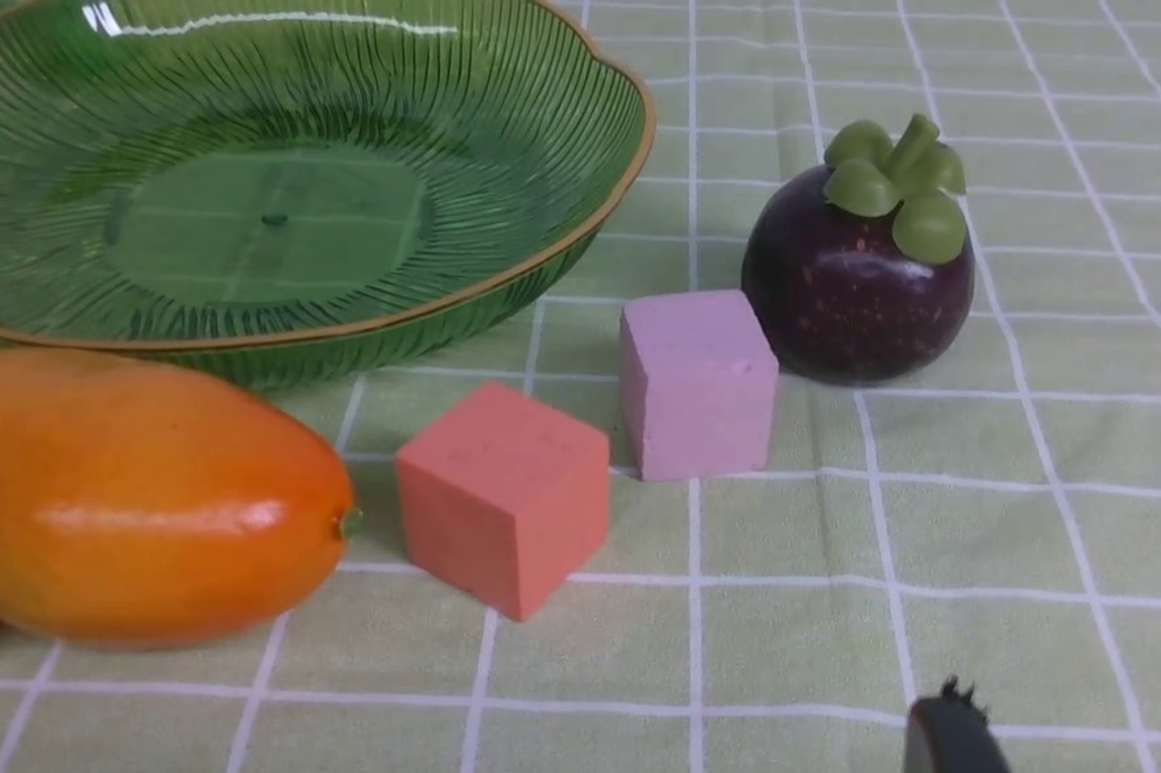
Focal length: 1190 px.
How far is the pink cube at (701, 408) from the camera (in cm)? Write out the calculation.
Real size ≈ 4.8 cm
Edge pixels: (692, 292), (707, 476)
Apparent size = √((707 - 692)² + (476 - 292)²) = 185 px
Distance = focal length × real size / apparent size = 1190 × 4.8 / 185 = 30.9 cm
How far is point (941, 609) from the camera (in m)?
0.282
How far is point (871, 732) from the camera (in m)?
0.256
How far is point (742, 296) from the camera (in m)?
0.312
